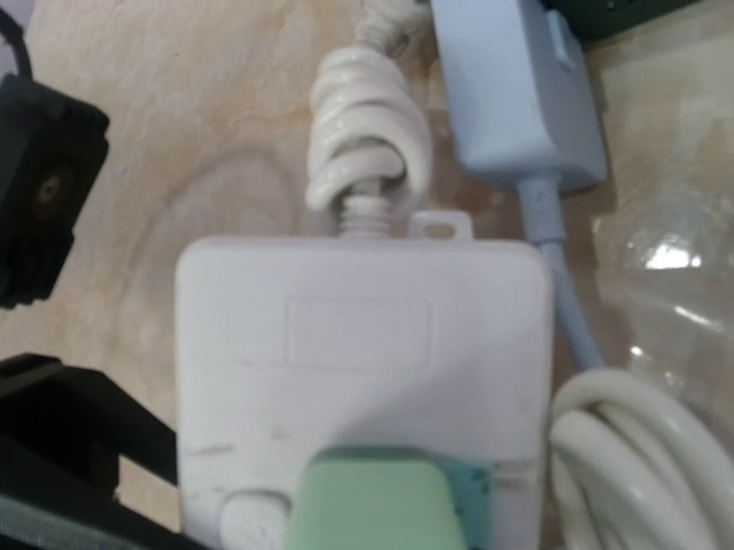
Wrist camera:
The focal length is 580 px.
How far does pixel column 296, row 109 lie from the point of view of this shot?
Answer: around 0.245 m
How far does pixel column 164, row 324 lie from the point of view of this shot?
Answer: around 0.281 m
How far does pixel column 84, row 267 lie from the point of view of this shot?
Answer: around 0.341 m
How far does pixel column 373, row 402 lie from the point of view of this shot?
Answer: around 0.114 m
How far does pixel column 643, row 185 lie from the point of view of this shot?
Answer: around 0.155 m
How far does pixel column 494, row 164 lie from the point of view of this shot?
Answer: around 0.135 m
